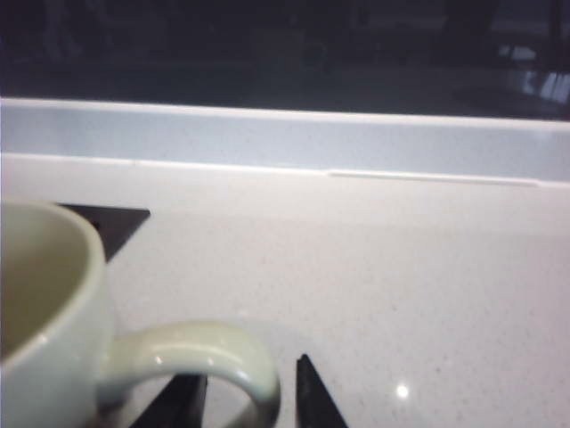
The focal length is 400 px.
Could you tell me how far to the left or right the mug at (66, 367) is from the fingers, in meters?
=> left 0.032 meters
